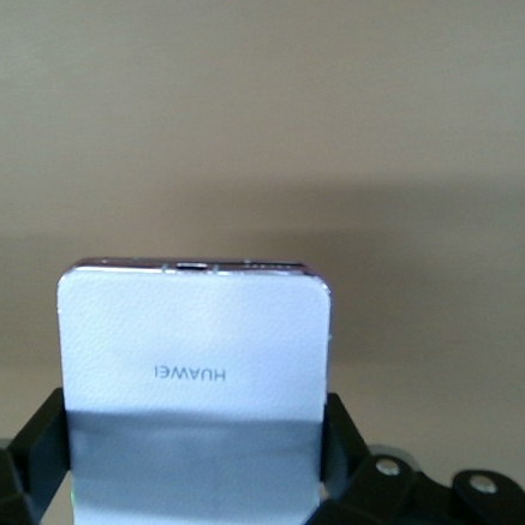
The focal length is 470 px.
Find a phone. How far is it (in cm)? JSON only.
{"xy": [196, 359], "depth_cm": 12.4}
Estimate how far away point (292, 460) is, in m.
0.13
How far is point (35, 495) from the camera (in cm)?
11.9
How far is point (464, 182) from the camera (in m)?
0.29
